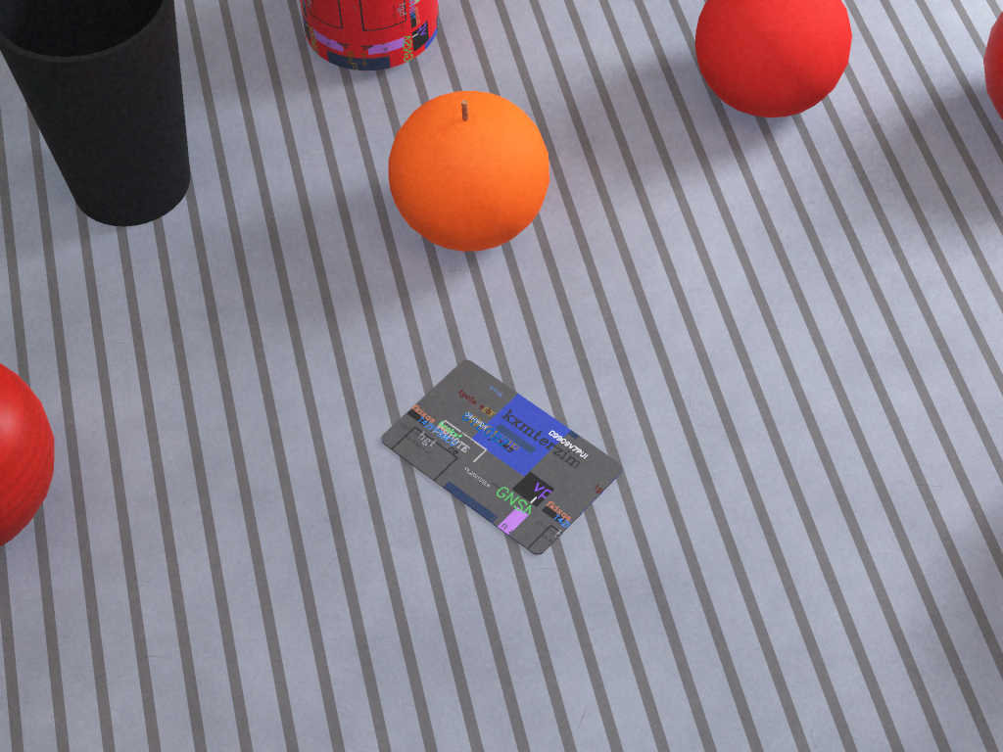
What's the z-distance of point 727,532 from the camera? Roughly 72.7 centimetres.
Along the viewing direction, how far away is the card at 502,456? It's 75.0 centimetres away.
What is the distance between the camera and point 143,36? 73.9 centimetres.
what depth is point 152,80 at It's roughly 76.2 centimetres from the lens.
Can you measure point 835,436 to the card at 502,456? My estimate is 13.5 centimetres.
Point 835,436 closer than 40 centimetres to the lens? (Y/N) N
